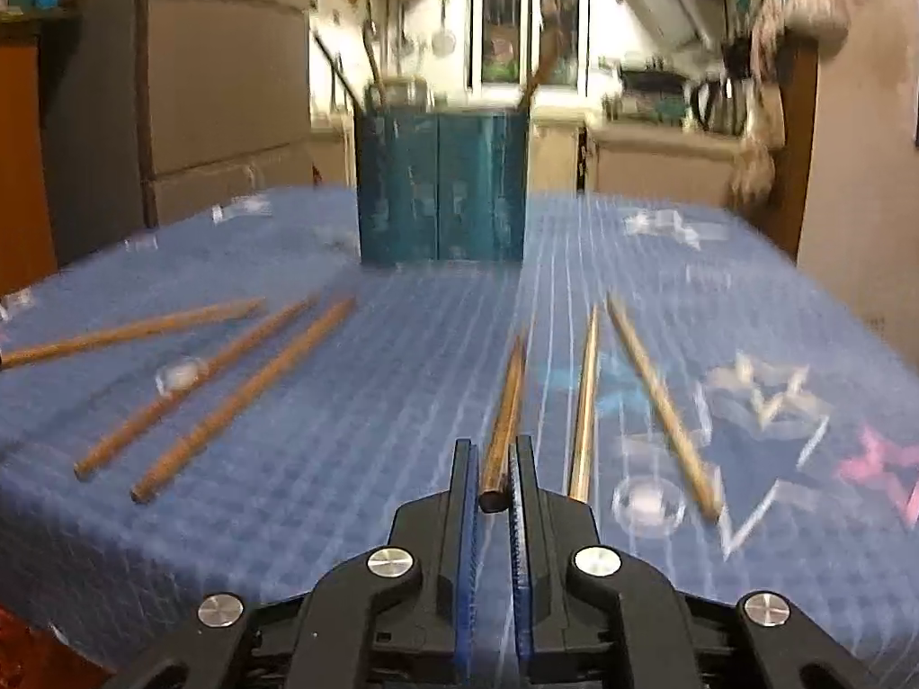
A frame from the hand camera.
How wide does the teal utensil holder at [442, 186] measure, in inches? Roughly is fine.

6 inches

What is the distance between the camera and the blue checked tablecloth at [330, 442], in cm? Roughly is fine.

24 centimeters

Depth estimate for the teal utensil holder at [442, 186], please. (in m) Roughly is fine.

0.45 meters

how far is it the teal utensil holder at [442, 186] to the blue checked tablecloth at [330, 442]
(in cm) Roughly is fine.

27 centimeters

